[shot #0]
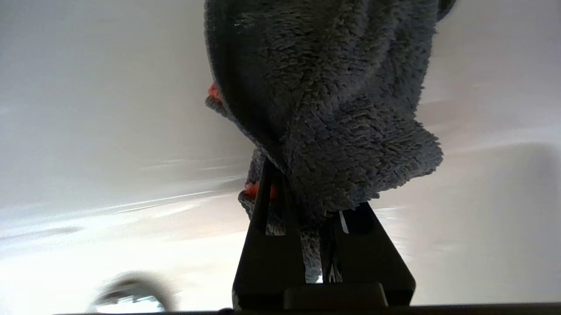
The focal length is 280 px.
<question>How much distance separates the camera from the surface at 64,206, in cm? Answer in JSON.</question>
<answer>{"result_cm": 22.3}</answer>
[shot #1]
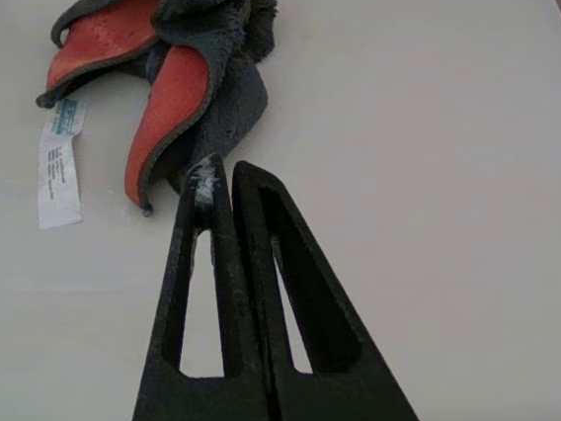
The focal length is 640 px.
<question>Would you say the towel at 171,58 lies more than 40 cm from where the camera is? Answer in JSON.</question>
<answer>{"result": false}</answer>
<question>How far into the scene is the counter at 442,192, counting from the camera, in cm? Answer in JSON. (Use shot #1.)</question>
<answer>{"result_cm": 31.9}</answer>
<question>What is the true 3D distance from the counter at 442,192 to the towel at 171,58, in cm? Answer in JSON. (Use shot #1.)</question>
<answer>{"result_cm": 14.5}</answer>
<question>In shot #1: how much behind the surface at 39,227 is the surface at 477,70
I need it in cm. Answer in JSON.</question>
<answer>{"result_cm": 7.1}</answer>
